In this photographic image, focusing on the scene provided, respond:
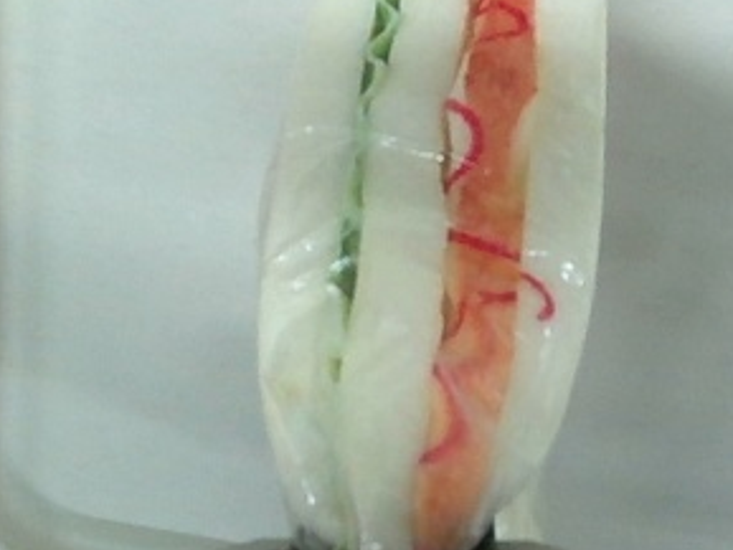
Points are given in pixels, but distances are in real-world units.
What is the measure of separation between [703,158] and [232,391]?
0.144m

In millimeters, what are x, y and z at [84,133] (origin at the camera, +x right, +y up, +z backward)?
(-72, 37, -263)

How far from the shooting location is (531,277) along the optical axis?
13.7 centimetres

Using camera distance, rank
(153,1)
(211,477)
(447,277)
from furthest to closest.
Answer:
(211,477) → (153,1) → (447,277)

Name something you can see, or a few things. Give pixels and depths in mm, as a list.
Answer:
- sandwich [442,249]: 139 mm

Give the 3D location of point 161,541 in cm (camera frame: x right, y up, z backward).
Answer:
(-6.0, -7.8, -31.0)

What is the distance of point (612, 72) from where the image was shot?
232 mm

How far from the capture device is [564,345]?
13.6 cm

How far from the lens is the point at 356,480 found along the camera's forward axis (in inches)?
5.36

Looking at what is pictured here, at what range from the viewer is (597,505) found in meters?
0.280

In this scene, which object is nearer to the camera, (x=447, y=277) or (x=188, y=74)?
(x=447, y=277)

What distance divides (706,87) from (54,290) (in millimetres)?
182

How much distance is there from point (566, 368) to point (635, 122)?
4.60 inches

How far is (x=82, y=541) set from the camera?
313mm

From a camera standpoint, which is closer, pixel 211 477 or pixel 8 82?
pixel 8 82

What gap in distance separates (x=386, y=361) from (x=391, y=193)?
0.95 inches

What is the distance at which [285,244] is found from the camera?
0.147 m

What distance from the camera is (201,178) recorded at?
262 mm
